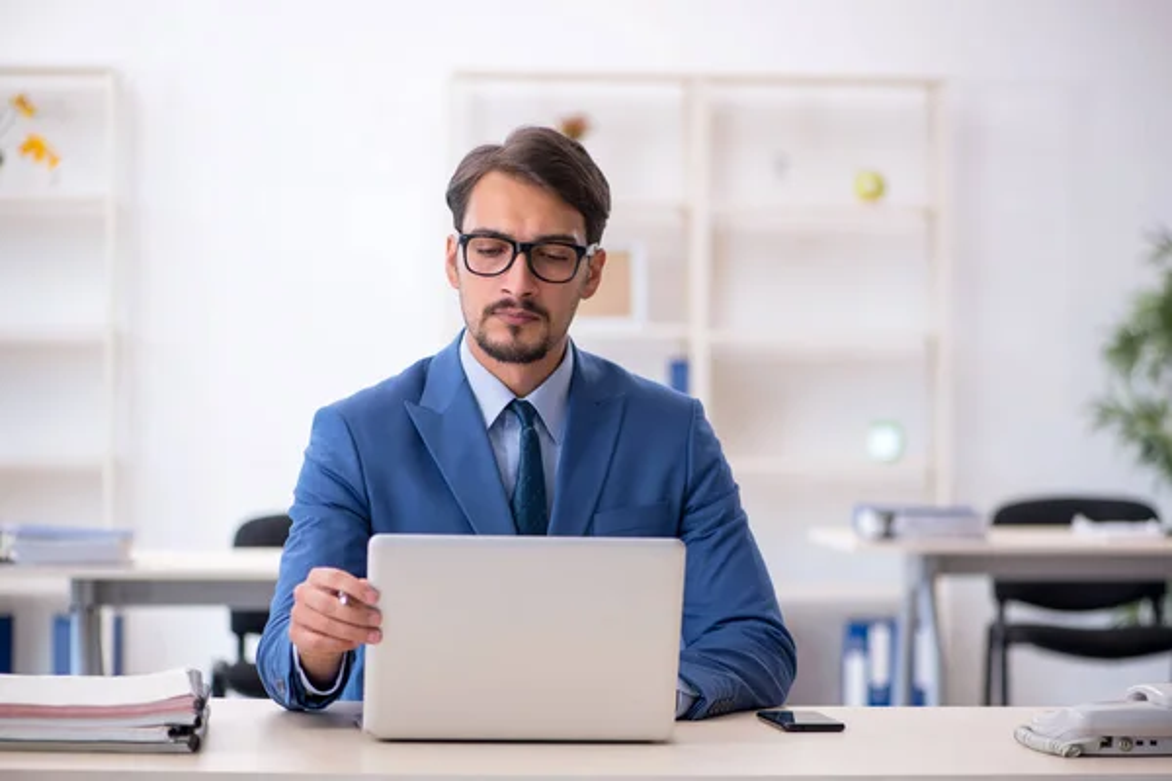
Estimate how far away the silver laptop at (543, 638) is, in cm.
161.1
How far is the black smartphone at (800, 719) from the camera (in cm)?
183.8
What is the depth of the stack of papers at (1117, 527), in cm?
478.1
